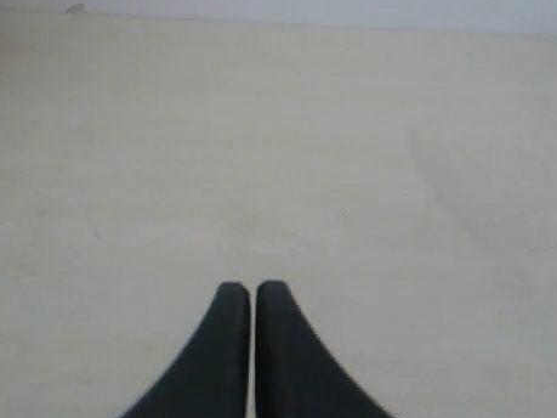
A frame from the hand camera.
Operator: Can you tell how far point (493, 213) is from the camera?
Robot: 412 millimetres
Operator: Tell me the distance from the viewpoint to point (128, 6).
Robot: 641 millimetres
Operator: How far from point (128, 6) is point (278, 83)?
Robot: 219 millimetres
